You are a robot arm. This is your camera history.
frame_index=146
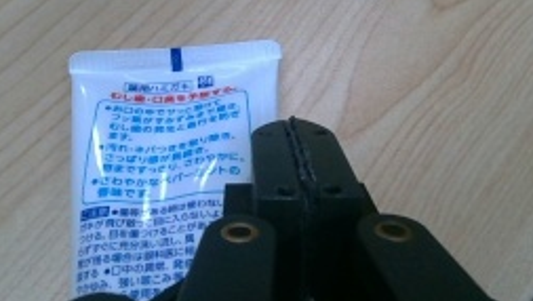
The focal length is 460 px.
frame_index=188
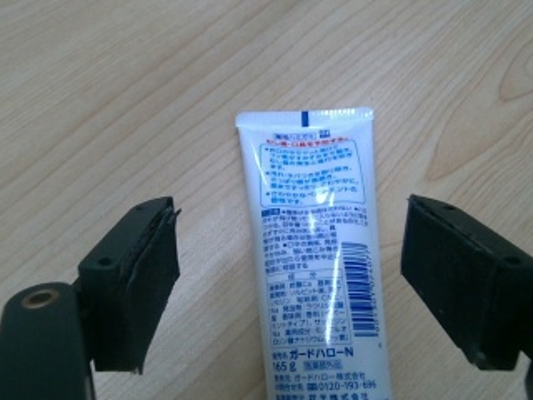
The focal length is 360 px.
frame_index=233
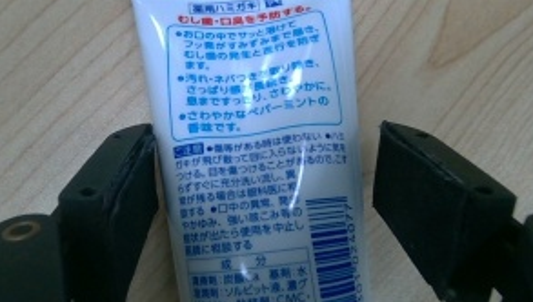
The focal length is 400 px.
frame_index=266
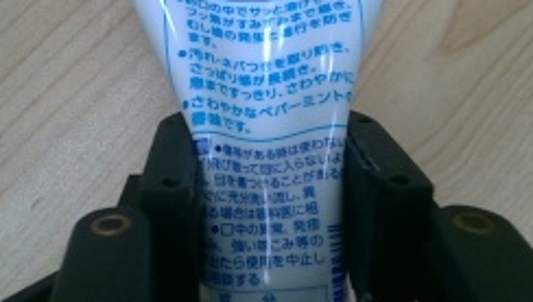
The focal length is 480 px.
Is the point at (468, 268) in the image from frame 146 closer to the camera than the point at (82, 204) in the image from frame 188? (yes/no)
Yes.
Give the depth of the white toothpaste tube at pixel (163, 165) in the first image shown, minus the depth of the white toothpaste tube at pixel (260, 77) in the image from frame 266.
4.2cm.
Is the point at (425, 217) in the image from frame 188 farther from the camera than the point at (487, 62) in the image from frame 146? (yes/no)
No.
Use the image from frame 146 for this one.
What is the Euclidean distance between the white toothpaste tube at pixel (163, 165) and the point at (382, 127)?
6.5cm.
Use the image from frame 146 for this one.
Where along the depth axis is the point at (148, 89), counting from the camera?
13.3cm.
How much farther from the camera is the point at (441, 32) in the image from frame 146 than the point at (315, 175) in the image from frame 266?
6.2cm.
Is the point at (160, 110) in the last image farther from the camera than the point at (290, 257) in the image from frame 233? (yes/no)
Yes.
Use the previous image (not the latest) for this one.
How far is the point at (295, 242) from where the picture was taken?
9.8cm.
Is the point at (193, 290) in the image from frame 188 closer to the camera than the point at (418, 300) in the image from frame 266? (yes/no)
No.
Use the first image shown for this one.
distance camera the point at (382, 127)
13.7cm.
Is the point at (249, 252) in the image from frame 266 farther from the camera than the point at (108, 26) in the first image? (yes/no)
No.
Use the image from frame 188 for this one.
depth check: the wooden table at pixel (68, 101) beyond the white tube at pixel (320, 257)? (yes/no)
Yes.
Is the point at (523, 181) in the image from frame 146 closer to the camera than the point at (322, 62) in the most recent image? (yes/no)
No.
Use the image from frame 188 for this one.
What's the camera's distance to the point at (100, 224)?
15.8cm.
